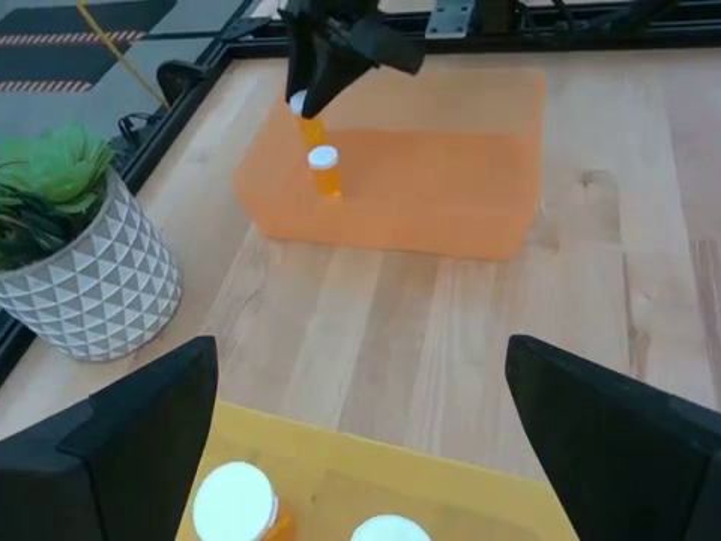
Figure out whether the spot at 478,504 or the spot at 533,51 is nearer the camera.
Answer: spot at 478,504
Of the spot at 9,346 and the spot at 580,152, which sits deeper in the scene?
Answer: spot at 580,152
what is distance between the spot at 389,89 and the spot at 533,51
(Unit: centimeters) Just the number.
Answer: 21.1
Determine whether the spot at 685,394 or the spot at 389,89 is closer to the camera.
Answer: spot at 685,394
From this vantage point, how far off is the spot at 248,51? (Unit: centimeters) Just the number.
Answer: 68.9
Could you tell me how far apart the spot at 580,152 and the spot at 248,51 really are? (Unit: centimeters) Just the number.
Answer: 47.0
